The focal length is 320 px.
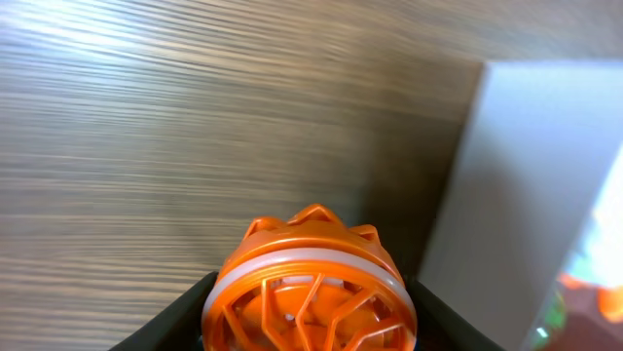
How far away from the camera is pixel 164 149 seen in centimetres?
17.9

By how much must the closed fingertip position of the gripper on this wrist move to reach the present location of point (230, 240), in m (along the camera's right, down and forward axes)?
(-0.052, 0.008, 0.109)

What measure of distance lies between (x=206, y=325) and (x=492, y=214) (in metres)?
0.167

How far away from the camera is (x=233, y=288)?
6.8 centimetres

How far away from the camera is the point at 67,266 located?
19.0 cm

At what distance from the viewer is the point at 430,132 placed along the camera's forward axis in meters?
0.206

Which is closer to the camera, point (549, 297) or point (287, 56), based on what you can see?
point (549, 297)

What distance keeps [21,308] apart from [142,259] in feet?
0.256

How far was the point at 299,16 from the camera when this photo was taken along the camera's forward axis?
17.0cm

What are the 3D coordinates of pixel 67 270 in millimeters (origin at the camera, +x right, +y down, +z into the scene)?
(-150, 57, 191)

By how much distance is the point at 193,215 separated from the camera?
0.638 feet

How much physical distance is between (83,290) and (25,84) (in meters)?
0.124

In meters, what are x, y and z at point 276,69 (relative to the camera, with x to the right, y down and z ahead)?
(-0.020, -0.060, 0.177)

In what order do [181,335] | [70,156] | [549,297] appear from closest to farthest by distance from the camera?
[181,335] → [549,297] → [70,156]

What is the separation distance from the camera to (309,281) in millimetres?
70

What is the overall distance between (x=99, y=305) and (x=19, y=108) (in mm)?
126

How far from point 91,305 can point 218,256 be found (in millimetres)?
87

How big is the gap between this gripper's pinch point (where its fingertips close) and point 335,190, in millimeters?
115

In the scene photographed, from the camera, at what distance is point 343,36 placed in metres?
0.177

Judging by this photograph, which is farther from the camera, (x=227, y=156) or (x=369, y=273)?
(x=227, y=156)

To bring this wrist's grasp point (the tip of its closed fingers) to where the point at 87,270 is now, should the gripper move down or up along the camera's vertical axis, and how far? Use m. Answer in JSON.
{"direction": "down", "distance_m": 0.024}

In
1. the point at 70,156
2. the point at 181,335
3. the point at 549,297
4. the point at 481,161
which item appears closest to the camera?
the point at 181,335

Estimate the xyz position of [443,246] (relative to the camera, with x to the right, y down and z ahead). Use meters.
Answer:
(0.091, 0.048, 0.219)

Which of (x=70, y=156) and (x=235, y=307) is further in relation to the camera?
(x=70, y=156)

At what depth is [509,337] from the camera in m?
0.159

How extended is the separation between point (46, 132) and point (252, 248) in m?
0.162

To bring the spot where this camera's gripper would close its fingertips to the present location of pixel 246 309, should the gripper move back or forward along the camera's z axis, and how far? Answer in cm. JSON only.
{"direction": "back", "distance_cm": 2.5}
